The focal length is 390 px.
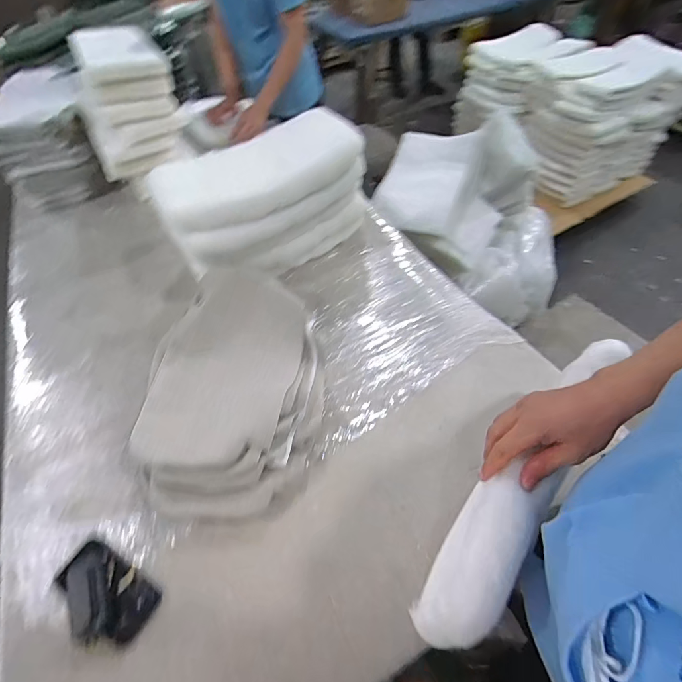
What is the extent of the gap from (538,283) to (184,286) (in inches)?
54.47

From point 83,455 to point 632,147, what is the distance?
254.7cm

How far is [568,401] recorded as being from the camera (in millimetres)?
429

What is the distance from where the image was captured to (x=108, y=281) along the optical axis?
3.736ft

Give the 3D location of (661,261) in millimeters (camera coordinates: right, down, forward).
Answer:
(1560, -388, 1916)

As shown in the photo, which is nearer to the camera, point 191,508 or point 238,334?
point 191,508

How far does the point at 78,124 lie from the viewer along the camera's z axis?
1229 millimetres

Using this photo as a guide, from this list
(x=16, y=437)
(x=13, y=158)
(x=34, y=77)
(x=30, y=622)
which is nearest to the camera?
(x=30, y=622)

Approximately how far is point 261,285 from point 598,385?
639mm

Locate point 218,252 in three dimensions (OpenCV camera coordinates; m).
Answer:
(-0.268, -0.194, 0.864)

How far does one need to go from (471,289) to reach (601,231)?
0.99 m

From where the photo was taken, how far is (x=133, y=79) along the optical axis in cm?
106.0

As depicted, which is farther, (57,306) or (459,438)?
(57,306)

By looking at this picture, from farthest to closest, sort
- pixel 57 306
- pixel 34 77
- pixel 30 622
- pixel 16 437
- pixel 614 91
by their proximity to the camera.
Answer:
pixel 614 91, pixel 34 77, pixel 57 306, pixel 16 437, pixel 30 622

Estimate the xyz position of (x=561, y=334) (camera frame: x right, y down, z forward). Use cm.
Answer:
(99.5, -3.1, 178.1)

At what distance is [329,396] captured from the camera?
762 mm

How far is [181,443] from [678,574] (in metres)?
0.62

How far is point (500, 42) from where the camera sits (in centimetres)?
218.1

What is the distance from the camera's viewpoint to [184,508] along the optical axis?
2.060 ft

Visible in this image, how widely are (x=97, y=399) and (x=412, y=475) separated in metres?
0.67

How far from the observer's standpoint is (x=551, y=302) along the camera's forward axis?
1847 mm

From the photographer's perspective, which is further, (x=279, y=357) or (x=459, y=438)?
(x=279, y=357)

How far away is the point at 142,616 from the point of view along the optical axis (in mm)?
564
